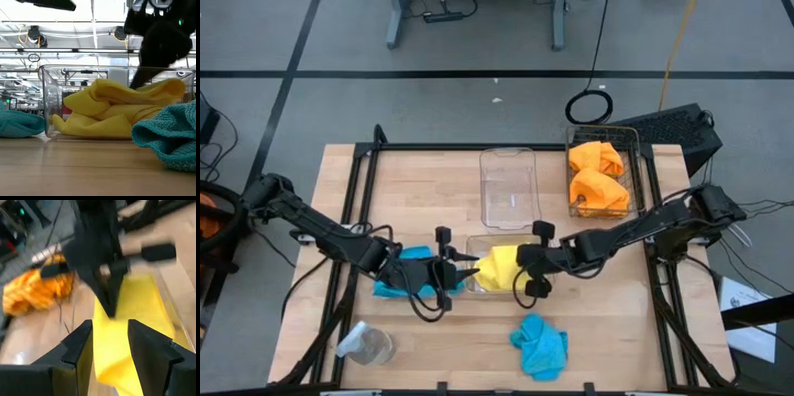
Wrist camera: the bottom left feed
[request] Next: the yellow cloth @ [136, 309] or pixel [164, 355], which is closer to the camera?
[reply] pixel [164, 355]
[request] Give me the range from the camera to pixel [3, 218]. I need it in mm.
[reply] 3823 millimetres
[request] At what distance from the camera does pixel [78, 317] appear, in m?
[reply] 0.449 metres
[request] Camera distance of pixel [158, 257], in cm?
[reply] 21.4 centimetres
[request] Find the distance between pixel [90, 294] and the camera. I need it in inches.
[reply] 18.9 inches
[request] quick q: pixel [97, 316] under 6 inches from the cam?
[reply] no
